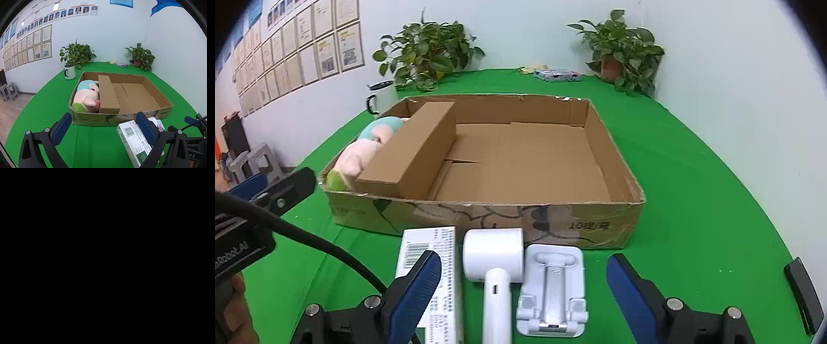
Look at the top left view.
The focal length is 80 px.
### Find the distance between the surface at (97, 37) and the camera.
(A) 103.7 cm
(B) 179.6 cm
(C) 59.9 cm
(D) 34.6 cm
(A) 103.7 cm

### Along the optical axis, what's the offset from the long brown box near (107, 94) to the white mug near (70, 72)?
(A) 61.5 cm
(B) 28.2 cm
(B) 28.2 cm

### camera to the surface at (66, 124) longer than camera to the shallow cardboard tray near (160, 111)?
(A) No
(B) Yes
(A) No

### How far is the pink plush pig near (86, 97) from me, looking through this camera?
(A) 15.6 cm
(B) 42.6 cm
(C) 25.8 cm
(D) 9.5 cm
(C) 25.8 cm

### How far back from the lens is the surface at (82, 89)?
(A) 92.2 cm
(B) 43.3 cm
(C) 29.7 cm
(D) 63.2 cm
(C) 29.7 cm

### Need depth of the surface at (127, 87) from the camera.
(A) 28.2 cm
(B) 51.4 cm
(B) 51.4 cm

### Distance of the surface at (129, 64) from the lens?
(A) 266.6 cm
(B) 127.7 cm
(B) 127.7 cm

